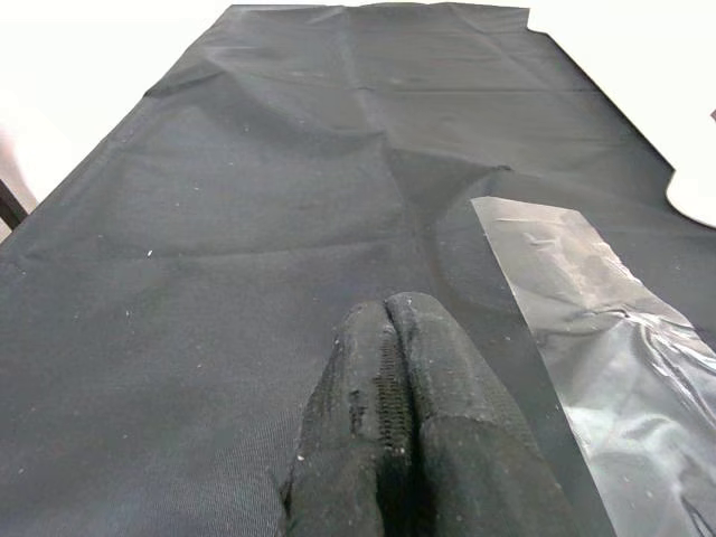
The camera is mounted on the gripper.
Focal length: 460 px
How far back from the lens is the point at <397, 369>?

The point at <397, 369> sits 70 mm from the camera.

Estimate depth: the point at <238, 110>.

Measured from the camera, the point at <238, 110> is 369 mm away.

depth of the point at <465, 387>

Relative to the camera, the point at <465, 387> sits at a depth of 65 mm.

Between the point at <397, 413> and the point at <342, 266>, which is at greater depth?

Of the point at <397, 413> and the point at <342, 266>, the one farther from the camera is the point at <342, 266>.

what is distance of the point at <335, 144> to the camera

The distance between the lens and the point at <335, 144> is 334 mm.

Camera-to-point at <28, 175> range?

The z-distance from the camera to the point at <28, 175> is 1079 mm.

What's the as-the-crow-flies distance from the point at <397, 369> to the point at <335, 144>?

In the real scene, the point at <397, 369> and the point at <335, 144> are separated by 285 mm, point to point.

